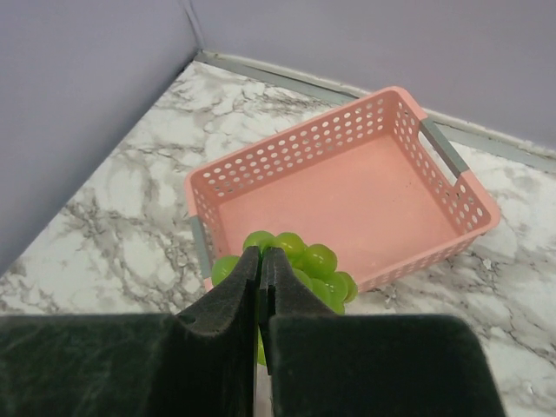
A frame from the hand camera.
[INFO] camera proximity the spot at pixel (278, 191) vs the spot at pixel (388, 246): the spot at pixel (388, 246)
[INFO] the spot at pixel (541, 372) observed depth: 33 centimetres
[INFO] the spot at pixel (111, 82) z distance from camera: 58 centimetres
